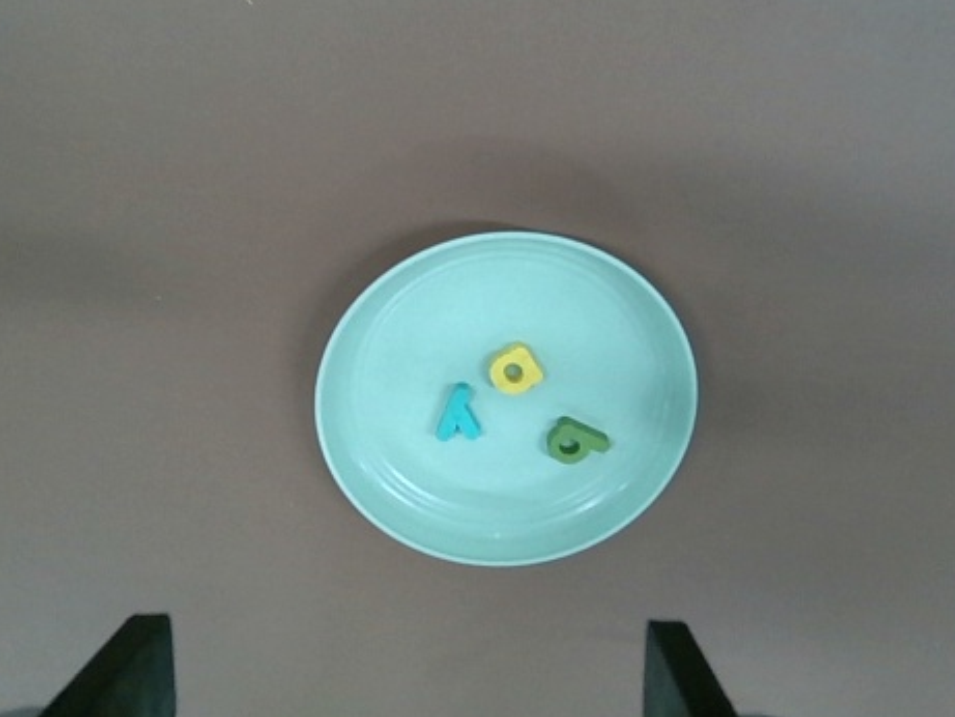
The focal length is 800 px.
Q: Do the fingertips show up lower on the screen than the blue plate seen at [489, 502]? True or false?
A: true
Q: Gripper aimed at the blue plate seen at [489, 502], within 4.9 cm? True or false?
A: false
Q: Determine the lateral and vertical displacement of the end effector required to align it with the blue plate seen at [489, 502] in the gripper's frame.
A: 3 cm to the right, then 7 cm down
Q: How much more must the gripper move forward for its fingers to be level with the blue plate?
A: 30 cm
